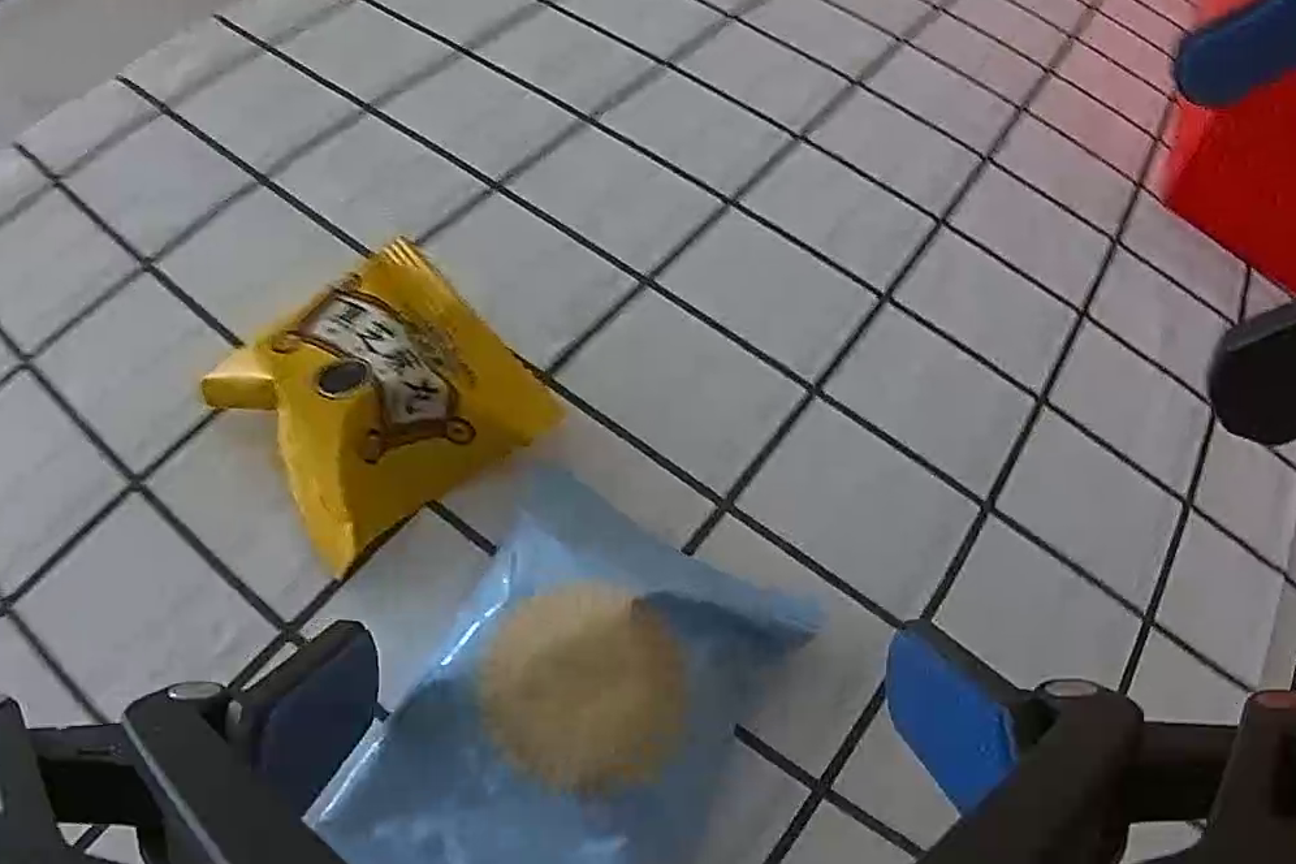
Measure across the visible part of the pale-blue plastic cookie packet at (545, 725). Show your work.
Actual size ~ 5.4 cm
Endpoints: (431, 666), (709, 811)
Size in pixels = sqrt((709 - 431)**2 + (811 - 666)**2) = 314 px
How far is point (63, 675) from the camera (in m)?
0.16
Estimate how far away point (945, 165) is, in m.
0.28
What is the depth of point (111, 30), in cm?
26.4
